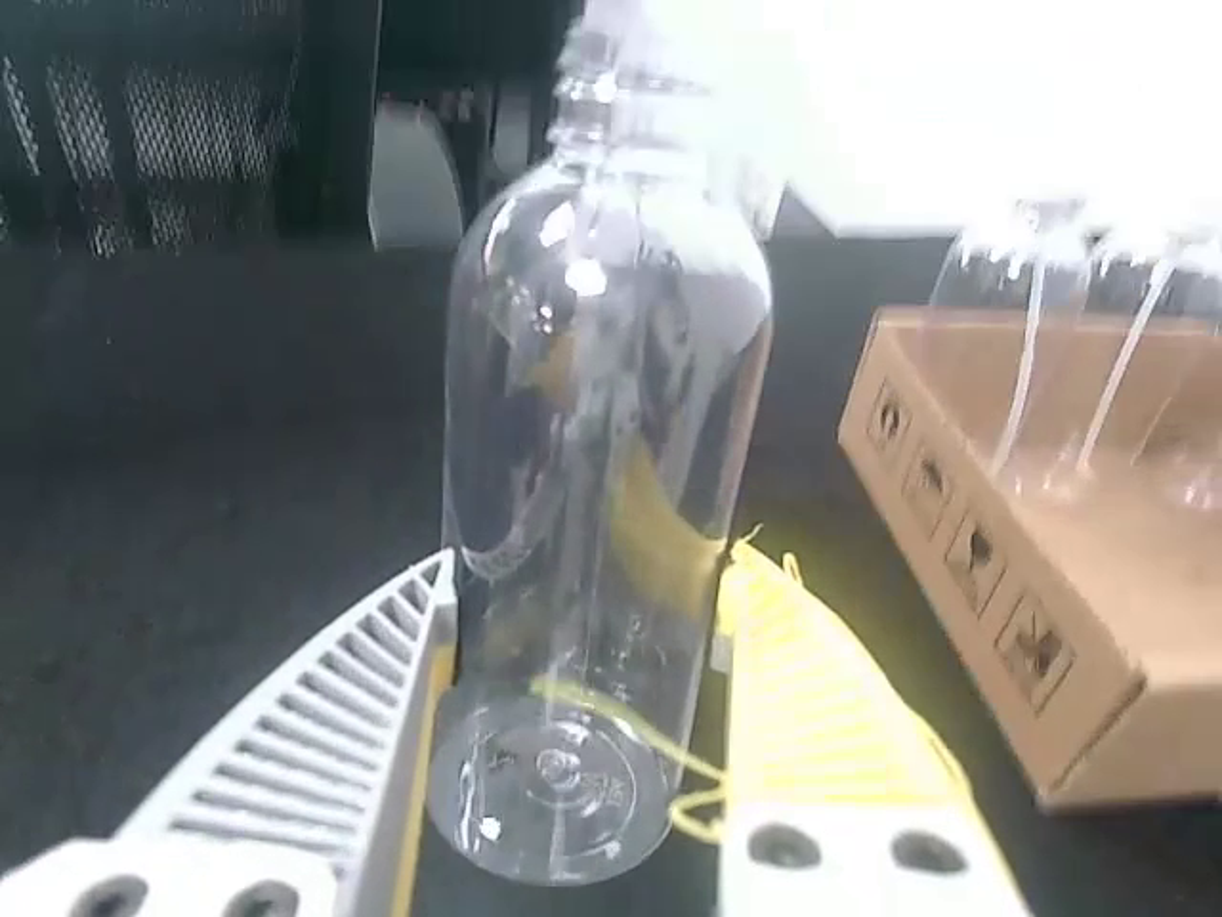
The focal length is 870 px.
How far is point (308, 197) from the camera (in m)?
0.677
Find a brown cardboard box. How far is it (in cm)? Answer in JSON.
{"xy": [1079, 610], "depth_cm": 21.7}
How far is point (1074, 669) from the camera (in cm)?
21.9
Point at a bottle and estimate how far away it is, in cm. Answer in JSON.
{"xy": [613, 300], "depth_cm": 10.2}
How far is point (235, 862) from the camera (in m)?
0.072
